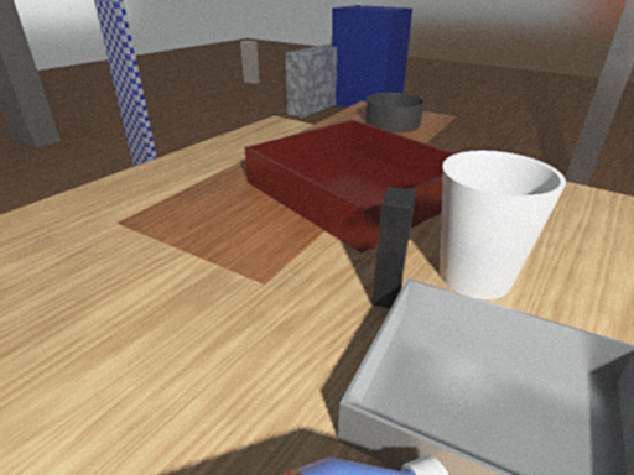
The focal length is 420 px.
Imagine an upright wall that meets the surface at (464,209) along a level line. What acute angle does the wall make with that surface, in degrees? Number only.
7
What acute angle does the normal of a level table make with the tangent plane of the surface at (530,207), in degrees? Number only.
7
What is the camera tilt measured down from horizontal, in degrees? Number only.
32
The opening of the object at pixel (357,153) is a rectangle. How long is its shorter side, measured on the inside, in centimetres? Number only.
17.9
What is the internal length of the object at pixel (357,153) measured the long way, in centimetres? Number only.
20.3
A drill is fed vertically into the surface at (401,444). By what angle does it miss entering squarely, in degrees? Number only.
90
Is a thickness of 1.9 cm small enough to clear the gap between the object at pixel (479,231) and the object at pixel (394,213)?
Yes
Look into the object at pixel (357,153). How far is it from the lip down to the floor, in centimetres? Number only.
4.5
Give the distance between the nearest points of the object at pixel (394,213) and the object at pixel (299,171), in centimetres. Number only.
4.8
